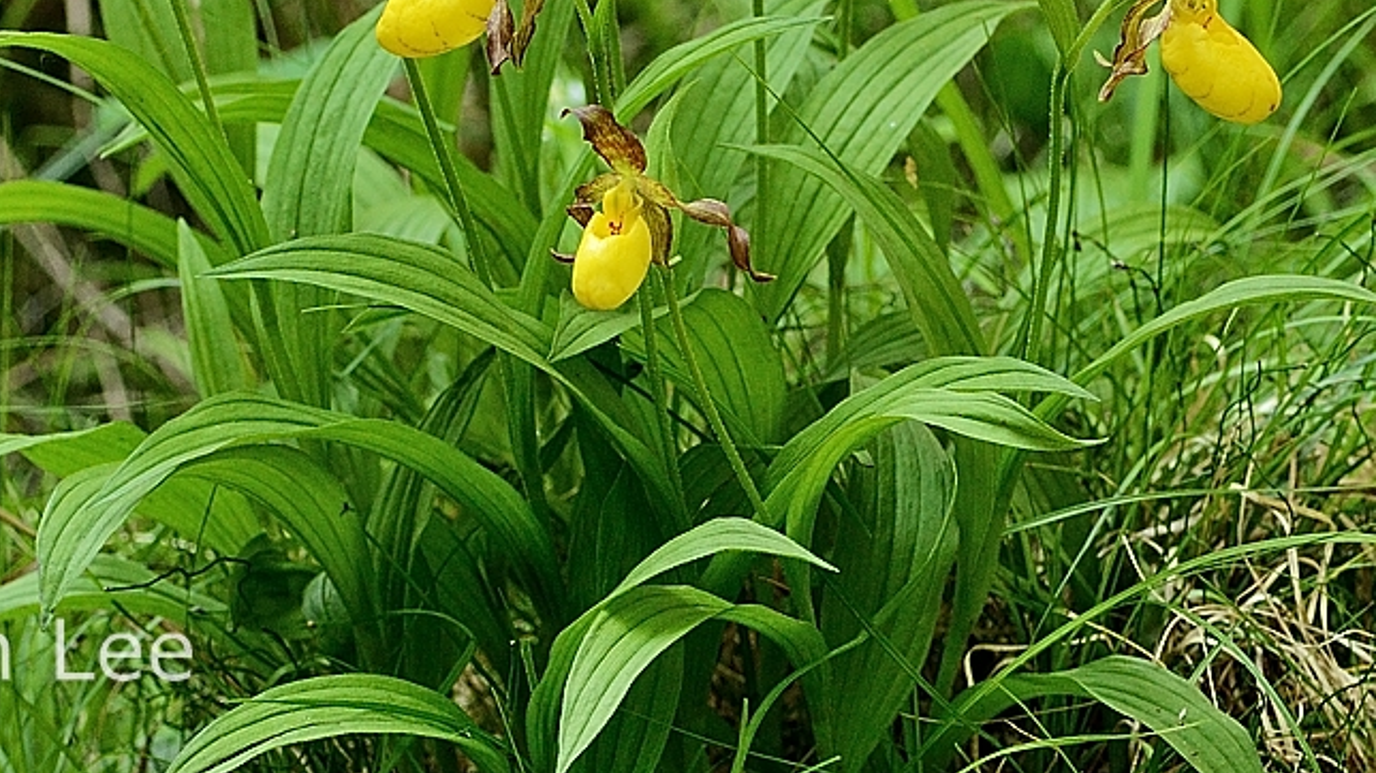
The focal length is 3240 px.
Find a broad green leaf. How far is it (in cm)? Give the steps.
Position in the image: (274, 443)
Edge pixels: (45, 532), (503, 479)
Apparent span = √((503 - 45)² + (532 - 479)²) = 461 px
Actual span ≈ 10.5 cm
Distance from the camera = focal length · actual span / apparent span = 3240 · 10.5 / 461 = 73.8 cm
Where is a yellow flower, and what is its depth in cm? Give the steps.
Position in the image: (635, 218)
Edge pixels: (573, 114), (661, 265)
Apparent span = √((661 - 573)² + (265 - 114)²) = 175 px
Actual span ≈ 3.7 cm
Distance from the camera = focal length · actual span / apparent span = 3240 · 3.7 / 175 = 68.5 cm
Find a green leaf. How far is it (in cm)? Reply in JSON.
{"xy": [1, 214], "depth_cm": 80.7}
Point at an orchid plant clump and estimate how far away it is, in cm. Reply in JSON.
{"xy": [509, 169], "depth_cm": 82.9}
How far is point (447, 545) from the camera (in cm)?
79.1
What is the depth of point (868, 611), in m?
0.766
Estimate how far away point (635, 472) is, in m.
0.768
